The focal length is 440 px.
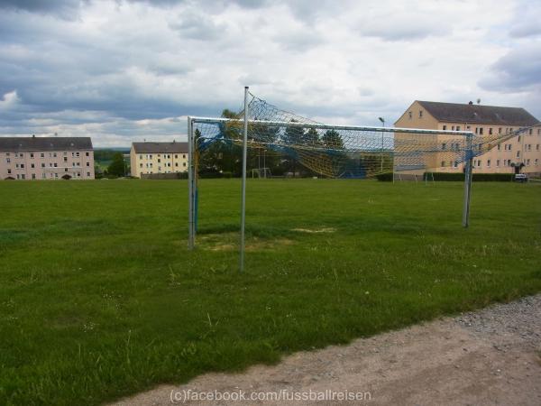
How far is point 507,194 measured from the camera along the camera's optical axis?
101 ft

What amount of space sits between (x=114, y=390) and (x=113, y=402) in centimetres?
15

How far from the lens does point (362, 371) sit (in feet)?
14.0

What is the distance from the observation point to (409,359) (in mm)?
4504

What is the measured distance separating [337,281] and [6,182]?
54.2 meters

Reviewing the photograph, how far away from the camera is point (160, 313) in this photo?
5.72m

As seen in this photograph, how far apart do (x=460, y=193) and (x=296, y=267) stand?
2703 cm

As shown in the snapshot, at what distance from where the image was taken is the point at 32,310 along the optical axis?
5773 millimetres

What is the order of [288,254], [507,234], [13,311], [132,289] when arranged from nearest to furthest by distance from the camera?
1. [13,311]
2. [132,289]
3. [288,254]
4. [507,234]

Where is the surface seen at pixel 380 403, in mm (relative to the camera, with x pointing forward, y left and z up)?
(3707, -924, -1677)

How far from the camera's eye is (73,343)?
4777mm

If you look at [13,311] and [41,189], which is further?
[41,189]

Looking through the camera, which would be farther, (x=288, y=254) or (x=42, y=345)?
(x=288, y=254)

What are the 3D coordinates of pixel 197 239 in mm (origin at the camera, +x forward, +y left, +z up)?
(11203, 1834, -923)

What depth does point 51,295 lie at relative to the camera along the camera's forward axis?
646 cm

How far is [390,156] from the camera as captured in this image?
1188cm

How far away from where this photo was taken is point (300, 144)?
10.2 m

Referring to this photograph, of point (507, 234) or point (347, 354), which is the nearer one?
point (347, 354)

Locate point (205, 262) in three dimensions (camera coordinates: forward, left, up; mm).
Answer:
(8414, 1241, -1138)

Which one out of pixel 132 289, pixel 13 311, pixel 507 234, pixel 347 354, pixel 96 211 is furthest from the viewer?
pixel 96 211

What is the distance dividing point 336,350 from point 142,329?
224 centimetres

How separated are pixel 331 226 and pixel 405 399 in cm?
1023

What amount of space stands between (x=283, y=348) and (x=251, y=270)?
3179 millimetres
